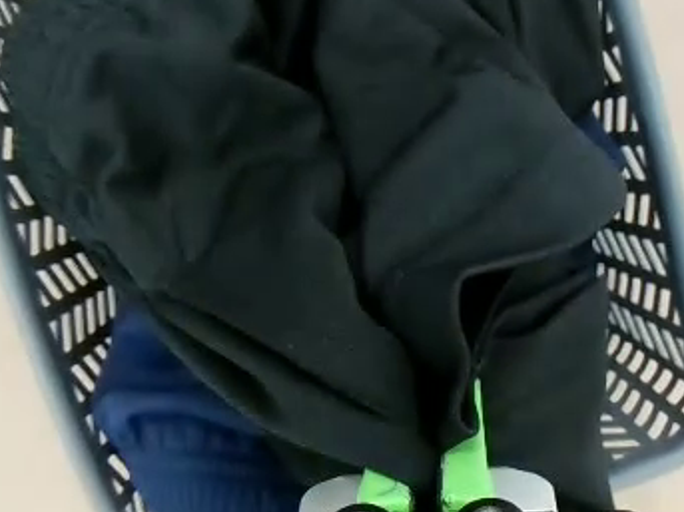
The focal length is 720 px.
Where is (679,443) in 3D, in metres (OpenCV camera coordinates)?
(0.118, 0.067, 0.233)

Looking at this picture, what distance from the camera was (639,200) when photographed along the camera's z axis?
0.241 m

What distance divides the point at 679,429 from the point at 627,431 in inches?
0.86

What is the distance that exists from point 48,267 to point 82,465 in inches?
2.73

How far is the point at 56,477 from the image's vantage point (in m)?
0.367

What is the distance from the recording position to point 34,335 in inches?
9.12

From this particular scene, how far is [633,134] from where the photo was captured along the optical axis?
23.0cm

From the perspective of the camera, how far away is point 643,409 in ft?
0.851

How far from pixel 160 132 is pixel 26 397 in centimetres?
26.3

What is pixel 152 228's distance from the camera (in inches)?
5.88

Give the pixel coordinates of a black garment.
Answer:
(330, 126)

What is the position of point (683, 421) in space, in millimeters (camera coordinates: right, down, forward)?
(122, 60, 239)

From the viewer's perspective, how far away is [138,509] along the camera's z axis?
24.0 centimetres

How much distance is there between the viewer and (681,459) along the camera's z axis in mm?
232
